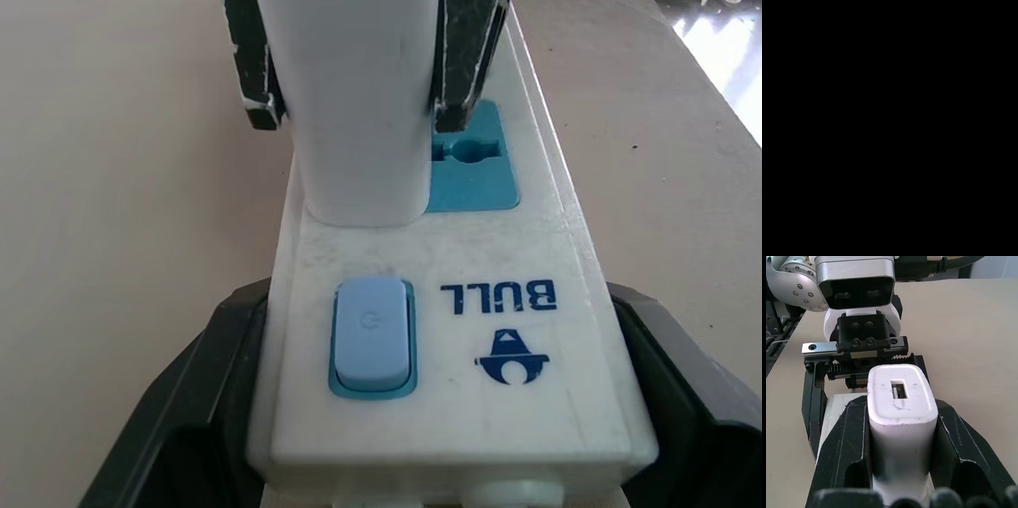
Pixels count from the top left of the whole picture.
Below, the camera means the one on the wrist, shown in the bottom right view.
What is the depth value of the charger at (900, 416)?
About 6.9 cm.
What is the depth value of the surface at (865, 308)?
About 16.1 cm.
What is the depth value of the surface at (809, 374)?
About 14.6 cm.
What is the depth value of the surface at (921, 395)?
About 7.9 cm.
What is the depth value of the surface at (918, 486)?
About 8.4 cm.
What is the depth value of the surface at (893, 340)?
About 15.8 cm.
